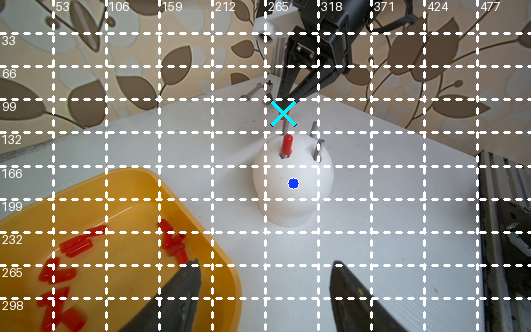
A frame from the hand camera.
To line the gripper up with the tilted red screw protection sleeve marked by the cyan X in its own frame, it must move 0.03 m up.
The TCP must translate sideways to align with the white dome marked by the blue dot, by 0.03 m to the right.
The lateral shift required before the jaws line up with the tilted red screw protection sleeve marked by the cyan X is 0.03 m to the right.
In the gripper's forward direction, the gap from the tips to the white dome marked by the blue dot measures 0.13 m.
